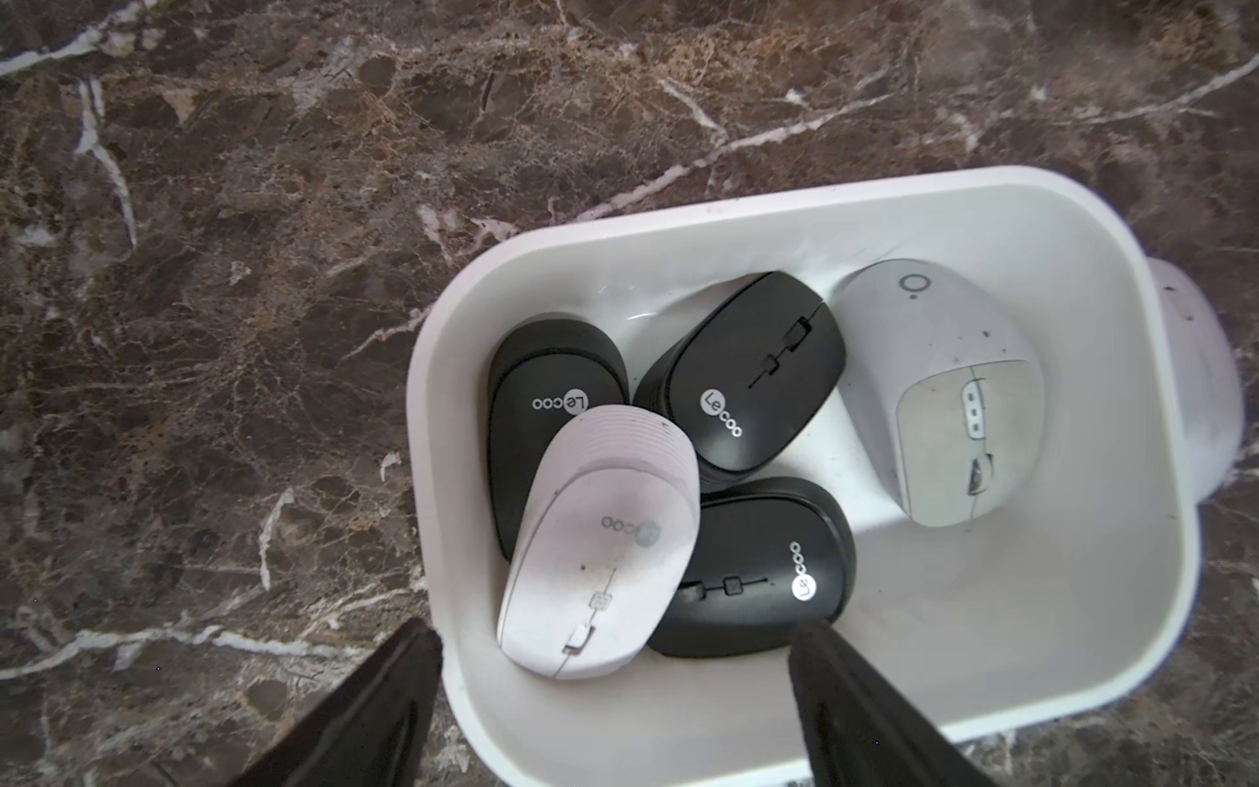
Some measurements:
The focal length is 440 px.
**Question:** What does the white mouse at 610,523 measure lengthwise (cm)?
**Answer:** 9.4

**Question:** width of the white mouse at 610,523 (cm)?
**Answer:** 5.6

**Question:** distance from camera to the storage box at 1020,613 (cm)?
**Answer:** 17.3

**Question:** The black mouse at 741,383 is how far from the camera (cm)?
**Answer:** 16.8

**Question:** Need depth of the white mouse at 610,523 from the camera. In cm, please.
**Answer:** 13.7

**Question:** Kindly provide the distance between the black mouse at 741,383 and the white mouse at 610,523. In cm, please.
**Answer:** 7.1

